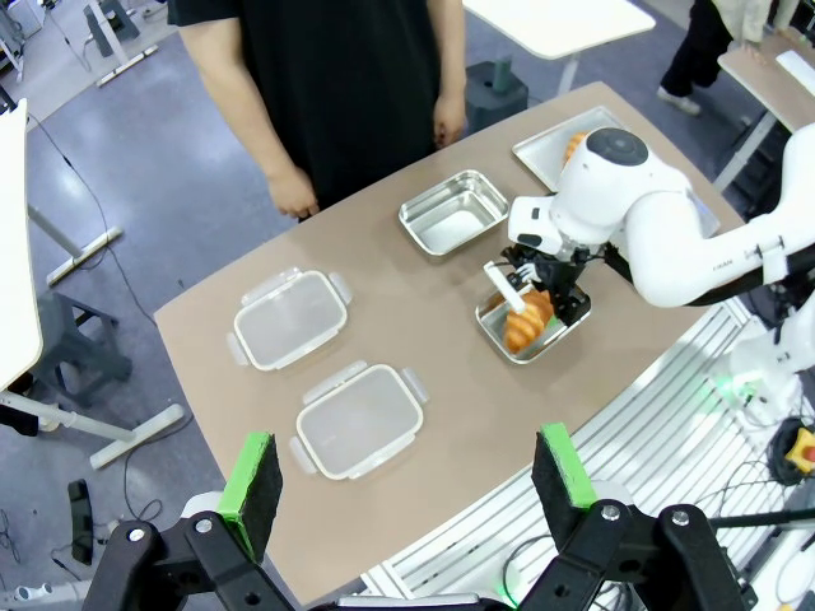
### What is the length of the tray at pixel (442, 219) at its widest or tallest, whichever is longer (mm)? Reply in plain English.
Tip to tip, the tray at pixel (442, 219) measures about 182 millimetres.

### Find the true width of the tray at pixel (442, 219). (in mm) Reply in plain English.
In reality, the tray at pixel (442, 219) is 121 millimetres wide.

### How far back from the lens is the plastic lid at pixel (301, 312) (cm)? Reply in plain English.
The plastic lid at pixel (301, 312) sits 79.4 centimetres from the camera.

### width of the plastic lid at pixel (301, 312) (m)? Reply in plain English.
The true width of the plastic lid at pixel (301, 312) is 0.191 metres.

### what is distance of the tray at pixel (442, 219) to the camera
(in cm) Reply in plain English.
The distance from the camera to the tray at pixel (442, 219) is 87.3 centimetres.

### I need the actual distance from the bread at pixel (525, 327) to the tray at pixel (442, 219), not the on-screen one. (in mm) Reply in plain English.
The Euclidean distance from the bread at pixel (525, 327) to the tray at pixel (442, 219) measures 278 millimetres.

